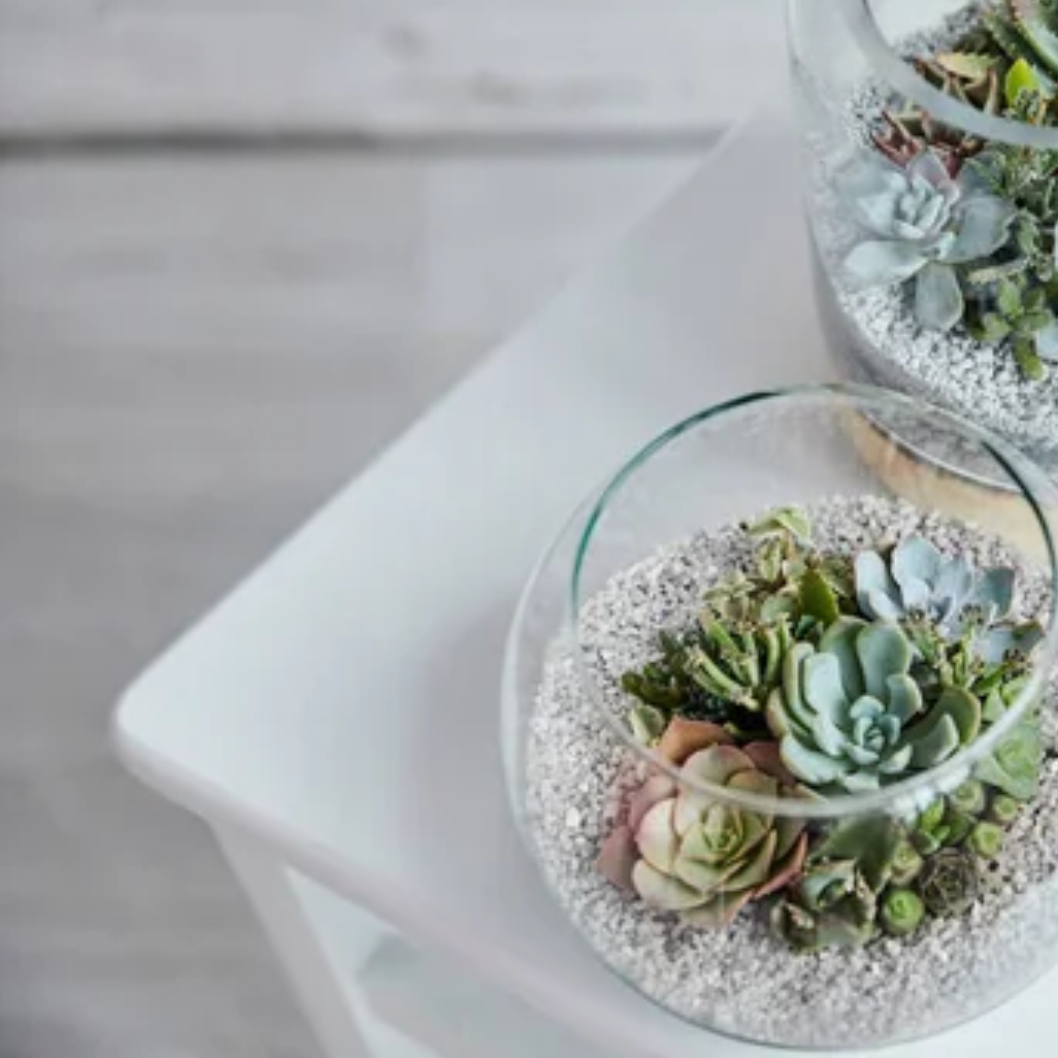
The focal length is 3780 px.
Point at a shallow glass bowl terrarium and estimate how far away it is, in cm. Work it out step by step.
Location: (827, 722)
Endpoints: (610, 481), (1044, 969)
Size in pixels = √((1044 − 610)² + (969 − 481)²) = 653 px
Actual size ≈ 19.8 cm
Distance from the camera = focal length × actual size ÷ size in pixels = 3780 × 19.8 ÷ 653 = 114.6 cm
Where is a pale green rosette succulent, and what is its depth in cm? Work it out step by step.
Location: (861, 709)
Endpoints: (768, 700), (979, 728)
Size in pixels = √((979 − 768)² + (728 − 700)²) = 213 px
Actual size ≈ 6.3 cm
Distance from the camera = focal length × actual size ÷ size in pixels = 3780 × 6.3 ÷ 213 = 111.8 cm
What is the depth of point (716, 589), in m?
1.177
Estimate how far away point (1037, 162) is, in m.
1.188
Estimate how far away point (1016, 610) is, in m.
1.178
